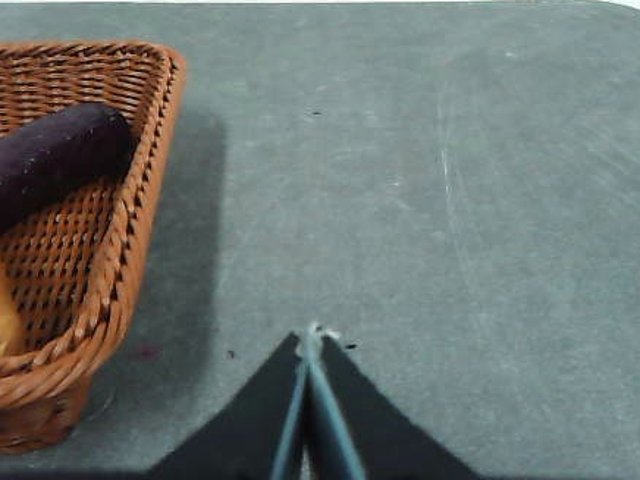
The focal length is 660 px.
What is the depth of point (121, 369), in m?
0.281
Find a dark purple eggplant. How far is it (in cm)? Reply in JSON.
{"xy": [80, 144], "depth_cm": 35.2}
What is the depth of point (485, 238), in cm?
36.4
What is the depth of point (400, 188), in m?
0.406
